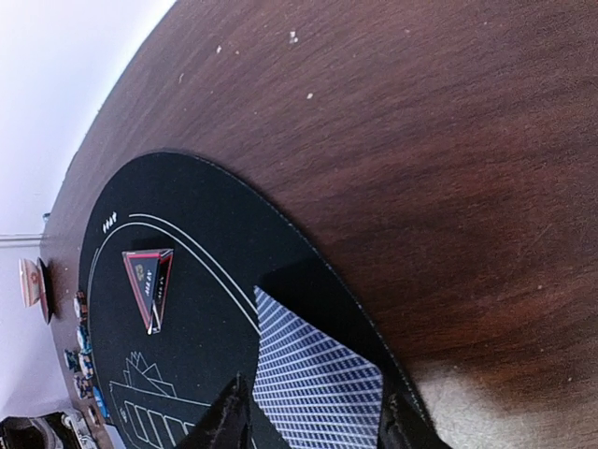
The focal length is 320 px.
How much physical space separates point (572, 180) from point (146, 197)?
24.2cm

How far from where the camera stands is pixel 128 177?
23.3 centimetres

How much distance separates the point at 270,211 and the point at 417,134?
71 millimetres

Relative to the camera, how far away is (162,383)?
8.38 inches

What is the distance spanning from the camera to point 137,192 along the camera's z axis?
221mm

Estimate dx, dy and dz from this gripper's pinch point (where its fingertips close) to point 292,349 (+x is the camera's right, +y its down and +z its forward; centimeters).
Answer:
(-0.6, -0.1, 3.5)

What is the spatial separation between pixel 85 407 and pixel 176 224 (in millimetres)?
573

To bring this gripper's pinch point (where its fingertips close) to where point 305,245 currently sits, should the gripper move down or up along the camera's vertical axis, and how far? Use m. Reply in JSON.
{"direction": "up", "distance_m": 0.045}

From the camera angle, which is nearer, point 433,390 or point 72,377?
point 433,390

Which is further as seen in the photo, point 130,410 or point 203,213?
point 130,410

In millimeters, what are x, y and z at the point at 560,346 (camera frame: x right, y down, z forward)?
(83, 40, 73)

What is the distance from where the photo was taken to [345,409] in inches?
4.32

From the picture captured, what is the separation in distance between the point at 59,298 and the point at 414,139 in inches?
26.01

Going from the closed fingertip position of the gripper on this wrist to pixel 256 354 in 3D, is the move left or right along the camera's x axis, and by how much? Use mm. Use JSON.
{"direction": "left", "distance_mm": 25}

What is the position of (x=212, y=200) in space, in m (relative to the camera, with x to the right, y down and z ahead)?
(-0.049, -0.012, 0.164)

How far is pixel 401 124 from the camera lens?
107 millimetres

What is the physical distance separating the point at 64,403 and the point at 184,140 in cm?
88.8

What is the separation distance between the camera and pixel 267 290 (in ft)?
0.47

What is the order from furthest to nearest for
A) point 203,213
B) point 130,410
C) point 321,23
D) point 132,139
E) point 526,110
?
point 130,410
point 132,139
point 203,213
point 321,23
point 526,110

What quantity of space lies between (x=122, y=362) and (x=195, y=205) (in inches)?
8.38

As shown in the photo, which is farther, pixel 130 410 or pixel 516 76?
pixel 130 410

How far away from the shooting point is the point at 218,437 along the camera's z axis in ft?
0.20

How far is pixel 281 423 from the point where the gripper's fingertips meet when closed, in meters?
0.06

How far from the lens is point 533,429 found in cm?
7.5

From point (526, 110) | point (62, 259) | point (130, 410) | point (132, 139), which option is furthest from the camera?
point (62, 259)

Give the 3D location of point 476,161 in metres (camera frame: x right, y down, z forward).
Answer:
(0.056, -0.020, 0.092)

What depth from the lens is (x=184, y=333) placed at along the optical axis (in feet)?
0.61
